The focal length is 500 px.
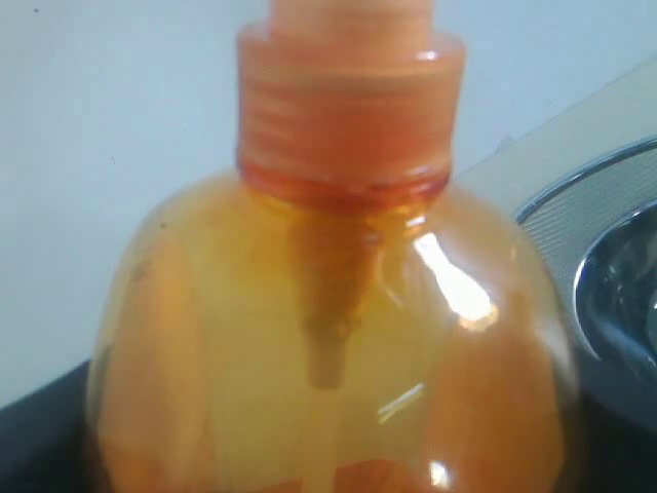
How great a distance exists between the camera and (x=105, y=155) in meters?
0.39

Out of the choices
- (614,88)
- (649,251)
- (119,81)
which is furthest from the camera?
(614,88)

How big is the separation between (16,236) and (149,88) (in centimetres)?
15.4

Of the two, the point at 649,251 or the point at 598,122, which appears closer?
the point at 649,251

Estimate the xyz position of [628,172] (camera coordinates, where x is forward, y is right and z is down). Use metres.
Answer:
(0.264, 0.156, -0.027)

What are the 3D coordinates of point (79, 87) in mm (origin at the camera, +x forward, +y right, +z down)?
(363, -176, -97)

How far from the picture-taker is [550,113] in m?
0.49

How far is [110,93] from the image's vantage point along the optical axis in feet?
1.22

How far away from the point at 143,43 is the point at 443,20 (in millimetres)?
239

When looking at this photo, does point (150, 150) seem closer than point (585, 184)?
No

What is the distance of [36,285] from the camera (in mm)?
411

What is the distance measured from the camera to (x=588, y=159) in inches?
16.05

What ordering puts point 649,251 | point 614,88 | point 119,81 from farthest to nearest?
point 614,88 → point 119,81 → point 649,251

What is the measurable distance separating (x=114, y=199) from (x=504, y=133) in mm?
354

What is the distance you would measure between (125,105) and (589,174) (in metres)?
0.31

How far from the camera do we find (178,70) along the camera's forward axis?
1.235 ft

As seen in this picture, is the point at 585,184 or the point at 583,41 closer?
the point at 585,184

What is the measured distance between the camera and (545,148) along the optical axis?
0.45 meters

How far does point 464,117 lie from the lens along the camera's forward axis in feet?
1.53

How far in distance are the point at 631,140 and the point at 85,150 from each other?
0.42m

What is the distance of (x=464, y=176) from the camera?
0.47 meters

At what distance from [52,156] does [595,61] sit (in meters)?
0.48

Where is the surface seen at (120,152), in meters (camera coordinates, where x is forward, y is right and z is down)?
(0.389, -0.157, -0.055)
